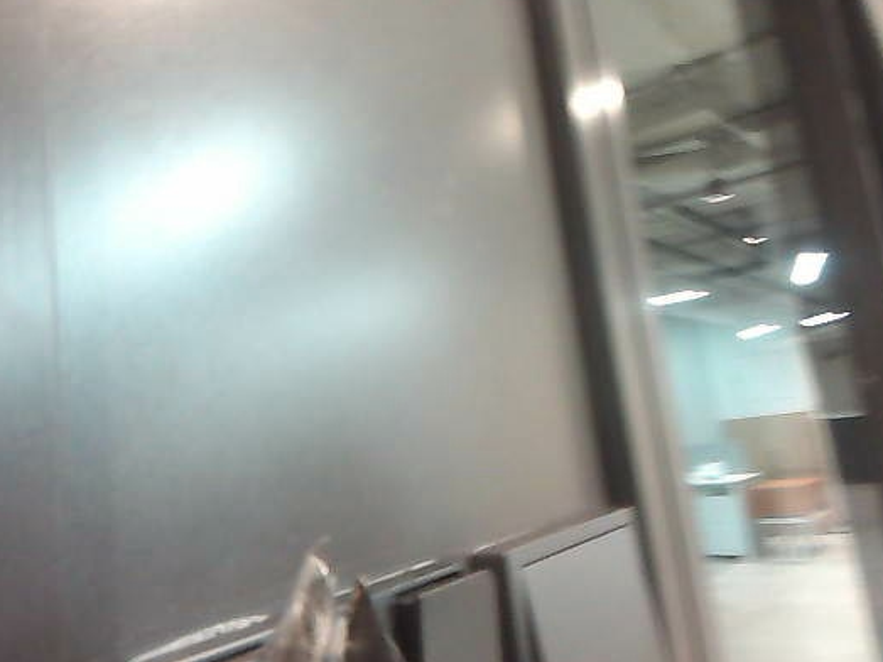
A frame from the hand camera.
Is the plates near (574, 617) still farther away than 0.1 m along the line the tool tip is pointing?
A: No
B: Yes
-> A
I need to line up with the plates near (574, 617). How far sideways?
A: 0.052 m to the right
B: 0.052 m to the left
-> A
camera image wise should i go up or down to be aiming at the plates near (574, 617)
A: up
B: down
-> B
